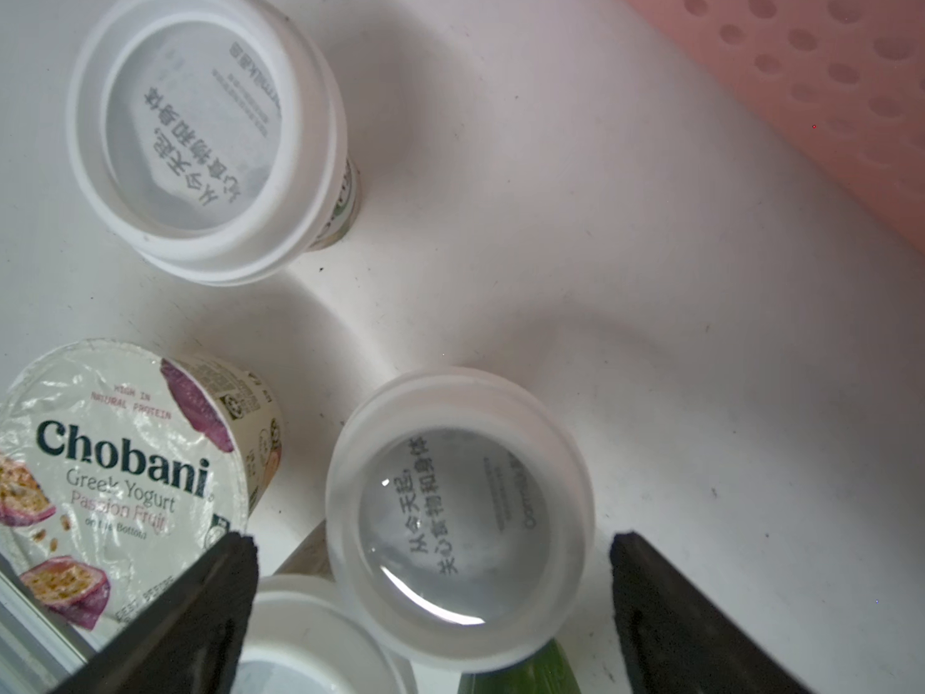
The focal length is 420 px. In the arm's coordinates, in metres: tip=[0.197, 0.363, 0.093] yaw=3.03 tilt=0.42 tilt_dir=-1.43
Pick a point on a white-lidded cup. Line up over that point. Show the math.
White-lidded cup: at (458, 514)
Where the gripper would land: (428, 514)
Gap right in the image ≈ 0.007 m
Gap up in the image ≈ 0.001 m
Image right, in the arm's axes = (cos(yaw), sin(yaw)) = (cos(3.03), sin(3.03)) = (-0.994, 0.111)
Image up, in the arm's axes = (-sin(yaw), cos(yaw)) = (-0.111, -0.994)
Move = gap right × image right + gap up × image up = 0.007 × (-0.994, 0.111) + 0.001 × (-0.111, -0.994) = (-0.007, 0.000) m
Goal = tip + move = (0.197, 0.363) + (-0.007, 0.000) = (0.190, 0.363) m
Length of the move = √((-0.007)² + 0.000²) = 0.007 m
Lined up before the move (within 0.02 m)? 0.007 < 0.02, so yes
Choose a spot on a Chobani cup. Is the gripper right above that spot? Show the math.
Chobani cup: at (111, 482)
Where the gripper would land: (428, 514)
Gap right in the image ≈ -0.109 m
Gap up in the image ≈ -0.004 m
Image right, in the arm's axes = (cos(yaw), sin(yaw)) = (cos(3.03), sin(3.03)) = (-0.994, 0.111)
Image up, in the arm's axes = (-sin(yaw), cos(yaw)) = (-0.111, -0.994)
Move = gap right × image right + gap up × image up = -0.109 × (-0.994, 0.111) + (-0.004) × (-0.111, -0.994) = (0.109, -0.008) m
Goal = tip + move = (0.197, 0.363) + (0.109, -0.008) = (0.306, 0.355) m
Length of the move = √(0.109² + (-0.008)²) = 0.109 m
Lined up (within 0.02 m)? 0.109 ≥ 0.02, so no
